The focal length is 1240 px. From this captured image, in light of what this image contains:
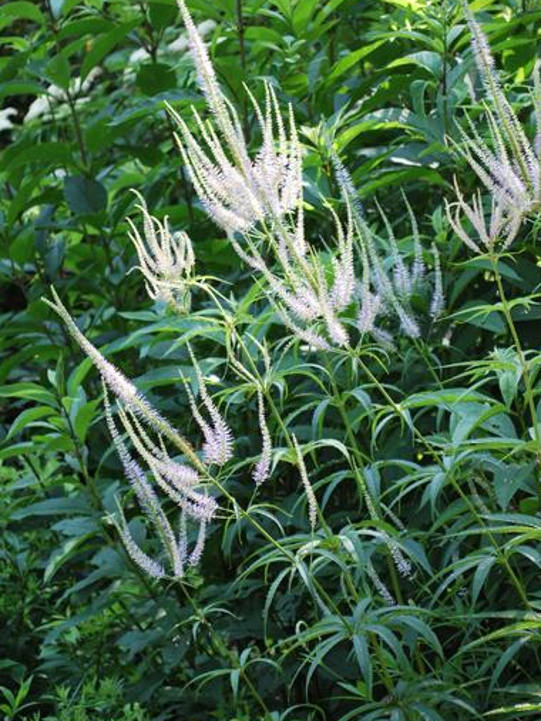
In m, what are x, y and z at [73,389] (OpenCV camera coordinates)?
(-0.68, 0.10, 4.28)

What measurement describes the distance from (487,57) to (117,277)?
277 cm

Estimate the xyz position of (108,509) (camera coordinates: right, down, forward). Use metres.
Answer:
(-0.55, 0.51, 4.26)

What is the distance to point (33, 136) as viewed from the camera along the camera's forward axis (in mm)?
6214

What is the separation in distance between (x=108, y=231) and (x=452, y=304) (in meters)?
2.09

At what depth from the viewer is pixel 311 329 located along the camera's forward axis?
9.15ft

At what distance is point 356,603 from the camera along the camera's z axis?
3.23m

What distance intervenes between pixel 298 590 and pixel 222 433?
107cm

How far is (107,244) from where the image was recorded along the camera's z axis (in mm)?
5303

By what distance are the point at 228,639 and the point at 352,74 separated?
9.15 feet

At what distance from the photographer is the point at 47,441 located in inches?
167

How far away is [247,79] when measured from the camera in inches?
186

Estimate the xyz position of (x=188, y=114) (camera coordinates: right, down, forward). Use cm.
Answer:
(-34, -103, 519)

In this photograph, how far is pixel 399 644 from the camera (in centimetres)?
291

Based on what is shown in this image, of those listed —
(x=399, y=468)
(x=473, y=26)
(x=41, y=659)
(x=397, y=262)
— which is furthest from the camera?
(x=41, y=659)

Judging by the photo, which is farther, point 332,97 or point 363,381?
point 332,97

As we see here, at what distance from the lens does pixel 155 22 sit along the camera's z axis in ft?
17.2

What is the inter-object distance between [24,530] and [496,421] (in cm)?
252

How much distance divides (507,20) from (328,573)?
2296mm

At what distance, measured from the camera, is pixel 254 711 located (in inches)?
153

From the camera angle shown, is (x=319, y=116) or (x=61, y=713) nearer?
(x=61, y=713)

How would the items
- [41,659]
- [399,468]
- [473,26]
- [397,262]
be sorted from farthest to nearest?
[41,659], [399,468], [397,262], [473,26]

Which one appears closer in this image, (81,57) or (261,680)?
(261,680)
